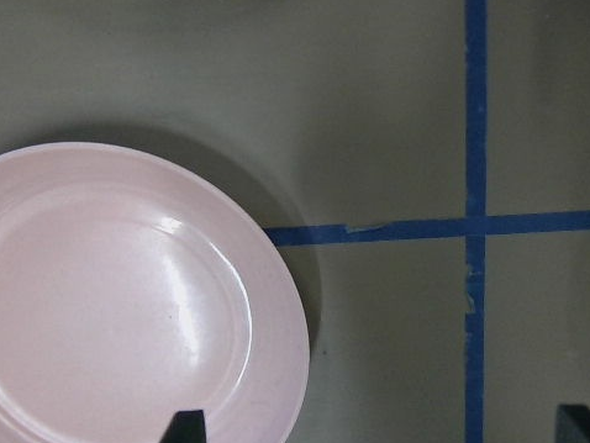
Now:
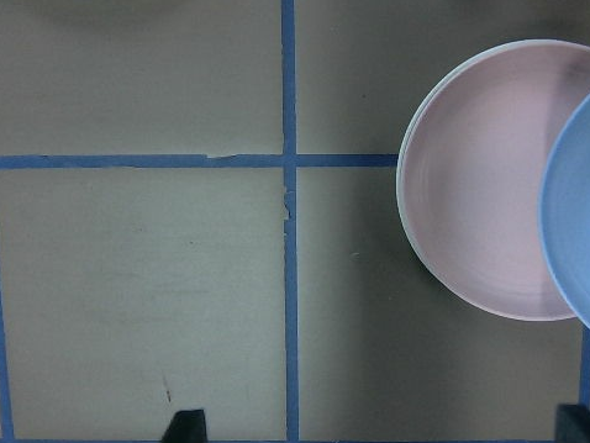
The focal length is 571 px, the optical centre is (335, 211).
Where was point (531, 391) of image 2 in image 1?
out of view
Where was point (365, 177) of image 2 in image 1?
out of view
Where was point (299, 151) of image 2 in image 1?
[490, 211]
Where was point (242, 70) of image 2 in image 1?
[402, 88]
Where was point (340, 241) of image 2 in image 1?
[549, 339]
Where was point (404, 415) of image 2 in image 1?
out of view
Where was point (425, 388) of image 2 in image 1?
out of view
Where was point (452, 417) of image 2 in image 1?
out of view
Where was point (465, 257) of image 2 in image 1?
out of view
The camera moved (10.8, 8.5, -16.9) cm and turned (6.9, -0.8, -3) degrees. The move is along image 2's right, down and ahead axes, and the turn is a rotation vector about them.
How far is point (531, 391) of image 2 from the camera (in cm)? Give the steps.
Match in image 1: out of view, so can't triangulate
Estimated depth ~ 47.3 cm
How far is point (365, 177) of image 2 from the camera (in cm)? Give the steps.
Match in image 1: out of view, so can't triangulate
Estimated depth ~ 44.9 cm
